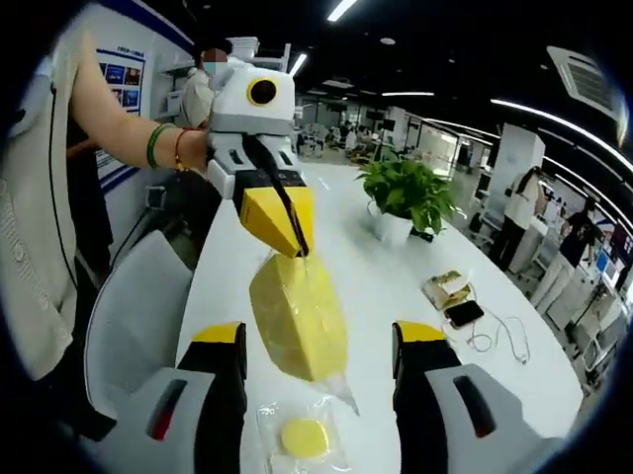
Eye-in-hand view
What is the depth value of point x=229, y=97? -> about 5.4 inches
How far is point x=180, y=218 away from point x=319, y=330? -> about 87.3 inches
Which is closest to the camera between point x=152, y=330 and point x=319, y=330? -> point x=319, y=330
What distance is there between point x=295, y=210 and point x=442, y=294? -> about 21.3 inches
